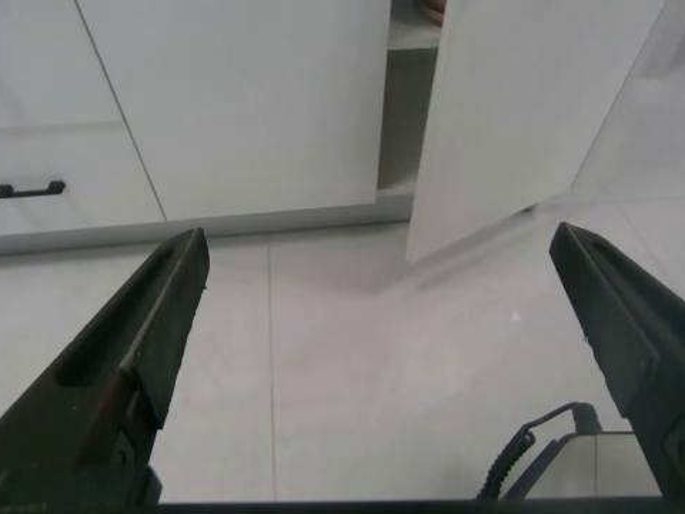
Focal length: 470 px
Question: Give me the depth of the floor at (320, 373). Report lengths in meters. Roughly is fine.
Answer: Roughly 0.79 m from the viewpoint.

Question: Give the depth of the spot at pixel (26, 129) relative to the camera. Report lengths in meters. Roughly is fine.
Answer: The spot at pixel (26, 129) sits about 0.69 m away.

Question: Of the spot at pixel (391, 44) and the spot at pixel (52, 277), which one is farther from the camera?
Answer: The spot at pixel (52, 277) is further.

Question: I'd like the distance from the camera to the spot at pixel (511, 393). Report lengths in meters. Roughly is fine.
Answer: It's roughly 0.77 m from the lens.

